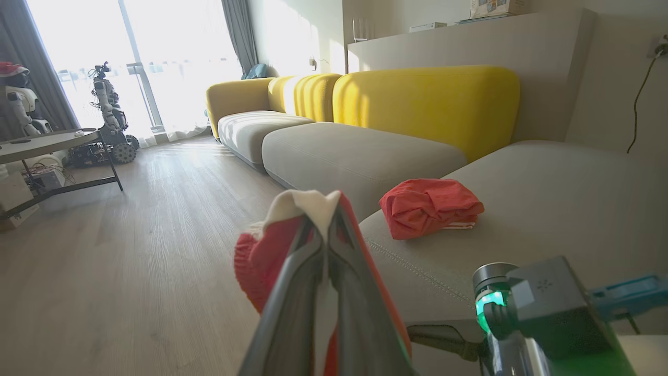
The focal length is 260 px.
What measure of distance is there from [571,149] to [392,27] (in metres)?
1.651

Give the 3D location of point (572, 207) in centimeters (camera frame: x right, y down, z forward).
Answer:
(57.9, 6.4, 59.0)

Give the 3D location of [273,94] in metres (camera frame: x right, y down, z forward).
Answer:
(-0.637, -0.946, 2.787)

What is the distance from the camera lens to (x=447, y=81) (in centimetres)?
120.3

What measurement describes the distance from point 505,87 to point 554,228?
831 mm

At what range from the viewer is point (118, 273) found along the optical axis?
106.8 cm

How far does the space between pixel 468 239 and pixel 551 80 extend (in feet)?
3.438

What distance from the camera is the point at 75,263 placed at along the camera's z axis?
1147 mm

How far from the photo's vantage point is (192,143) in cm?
323.9

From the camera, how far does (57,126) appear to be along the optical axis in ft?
8.341

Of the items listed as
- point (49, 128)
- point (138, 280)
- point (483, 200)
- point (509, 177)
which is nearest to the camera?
point (483, 200)

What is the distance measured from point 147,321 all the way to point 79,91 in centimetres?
333.6

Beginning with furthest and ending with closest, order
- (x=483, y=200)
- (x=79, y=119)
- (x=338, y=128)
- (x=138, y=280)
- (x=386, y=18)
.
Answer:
(x=79, y=119)
(x=386, y=18)
(x=338, y=128)
(x=138, y=280)
(x=483, y=200)

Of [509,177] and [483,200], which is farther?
[509,177]

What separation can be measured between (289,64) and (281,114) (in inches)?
43.57

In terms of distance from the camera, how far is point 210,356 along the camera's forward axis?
712mm

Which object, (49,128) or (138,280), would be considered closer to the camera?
(138,280)

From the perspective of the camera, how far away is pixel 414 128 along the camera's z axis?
54.39 inches

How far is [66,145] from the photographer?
1.506 meters

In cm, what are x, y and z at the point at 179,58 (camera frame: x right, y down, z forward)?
(-198.2, -159.8, 326.7)

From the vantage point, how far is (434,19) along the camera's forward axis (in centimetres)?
177.0

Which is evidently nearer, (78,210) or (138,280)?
(138,280)

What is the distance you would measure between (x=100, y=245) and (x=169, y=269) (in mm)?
541
